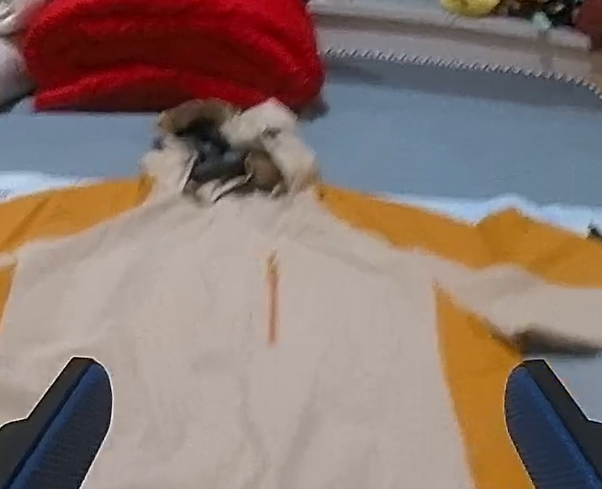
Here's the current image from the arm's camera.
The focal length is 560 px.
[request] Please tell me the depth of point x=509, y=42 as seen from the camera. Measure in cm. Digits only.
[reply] 138.7
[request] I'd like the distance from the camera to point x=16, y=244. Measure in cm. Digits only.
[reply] 61.1
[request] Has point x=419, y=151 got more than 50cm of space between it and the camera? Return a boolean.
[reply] True
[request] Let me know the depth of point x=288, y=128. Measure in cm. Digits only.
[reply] 75.7
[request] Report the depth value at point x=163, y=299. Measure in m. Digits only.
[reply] 0.558
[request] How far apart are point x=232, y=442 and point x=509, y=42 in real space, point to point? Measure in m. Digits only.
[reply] 1.355
